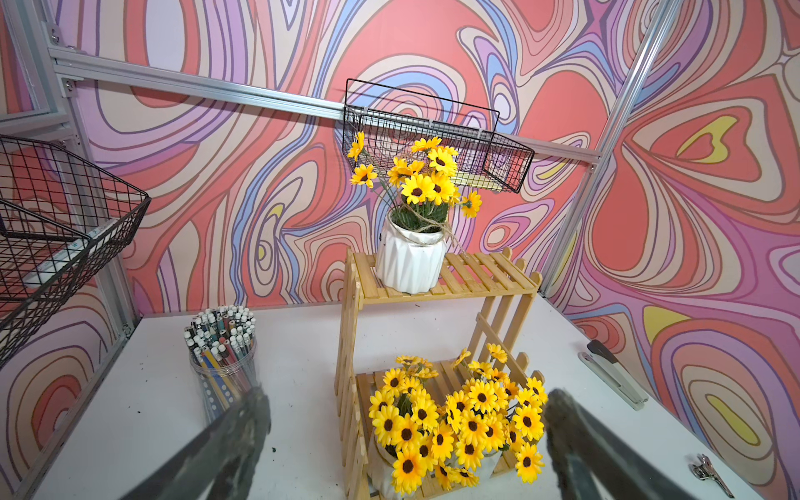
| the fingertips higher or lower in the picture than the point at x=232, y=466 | Higher |
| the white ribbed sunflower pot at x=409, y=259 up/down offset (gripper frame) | Down 8.1 centimeters |
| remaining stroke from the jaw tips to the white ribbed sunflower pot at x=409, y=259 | 23.7 centimeters |
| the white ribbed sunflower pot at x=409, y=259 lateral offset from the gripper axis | Right 1.0 centimeters |
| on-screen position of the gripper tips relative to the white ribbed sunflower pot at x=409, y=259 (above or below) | Below |
